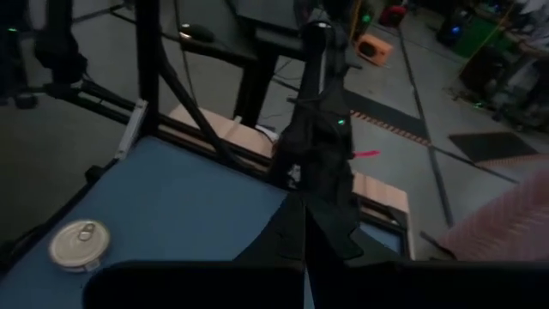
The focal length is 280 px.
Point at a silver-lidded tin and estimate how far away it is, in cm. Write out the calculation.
Position in the image: (79, 245)
Opposite edges: (79, 221), (79, 271)
Size in pixels = 271 - 221 = 50 px
True size ≈ 8.6 cm
Distance from the camera = focal length * true size / size in pixels = 280 * 8.6 / 50 = 48.2 cm
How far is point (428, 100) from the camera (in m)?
3.517
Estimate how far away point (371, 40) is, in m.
3.852
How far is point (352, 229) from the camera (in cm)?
7.3
